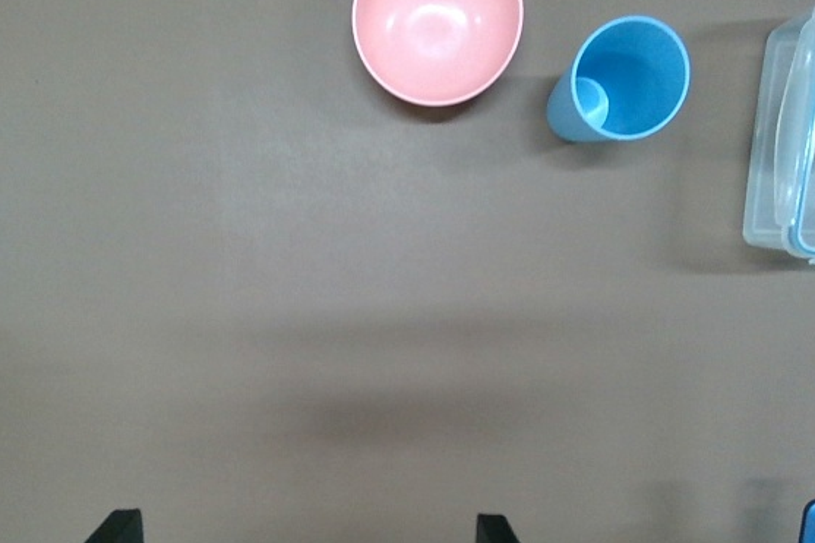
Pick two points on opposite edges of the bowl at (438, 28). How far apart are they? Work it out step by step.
Physical span ≈ 13.2 cm
Edge pixels: (354, 36), (518, 36)
Span in the image = 518 − 354 = 164 px
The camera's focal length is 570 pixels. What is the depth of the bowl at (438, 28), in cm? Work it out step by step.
Distance = focal length × physical span / span in the image = 570 × 13.2 / 164 = 45.9 cm
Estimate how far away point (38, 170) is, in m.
0.530
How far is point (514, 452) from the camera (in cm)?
55.8
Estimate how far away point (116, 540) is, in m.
0.133
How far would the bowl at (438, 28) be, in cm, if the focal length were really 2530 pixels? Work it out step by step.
Distance = focal length × physical span / span in the image = 2530 × 13.2 / 164 = 203.6 cm
